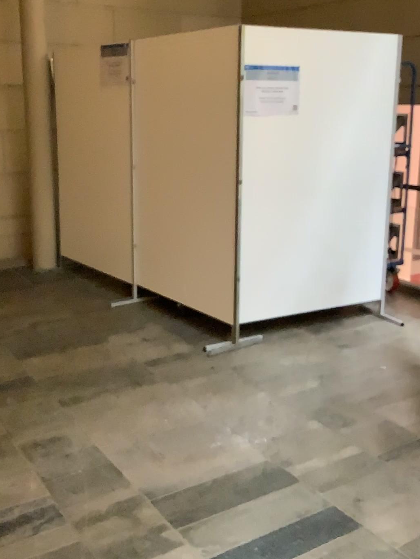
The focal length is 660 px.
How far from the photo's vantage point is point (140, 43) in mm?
4492

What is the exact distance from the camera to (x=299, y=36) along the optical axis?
392 cm

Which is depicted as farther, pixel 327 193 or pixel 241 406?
pixel 327 193

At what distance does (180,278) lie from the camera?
4525mm

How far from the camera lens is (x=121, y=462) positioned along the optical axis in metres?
2.82

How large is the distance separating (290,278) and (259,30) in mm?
1566

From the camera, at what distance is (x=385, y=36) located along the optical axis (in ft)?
14.1

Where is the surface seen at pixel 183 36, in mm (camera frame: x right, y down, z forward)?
(-168, -1540, 4072)

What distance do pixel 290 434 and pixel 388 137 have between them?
233cm

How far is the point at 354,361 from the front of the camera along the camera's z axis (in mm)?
3936

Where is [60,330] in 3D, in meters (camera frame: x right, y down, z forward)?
(-0.99, 0.34, 4.37)

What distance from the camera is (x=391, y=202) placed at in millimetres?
4865

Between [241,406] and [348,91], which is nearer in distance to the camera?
[241,406]

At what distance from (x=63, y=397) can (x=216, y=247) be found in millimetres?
1347

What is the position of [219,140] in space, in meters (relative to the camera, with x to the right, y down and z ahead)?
(0.06, -0.84, 3.95)

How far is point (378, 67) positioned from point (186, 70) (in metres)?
1.27

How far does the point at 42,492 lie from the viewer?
260cm

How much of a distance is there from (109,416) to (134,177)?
2129 millimetres

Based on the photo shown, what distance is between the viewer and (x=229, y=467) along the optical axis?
9.21 feet

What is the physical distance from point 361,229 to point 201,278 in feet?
3.75
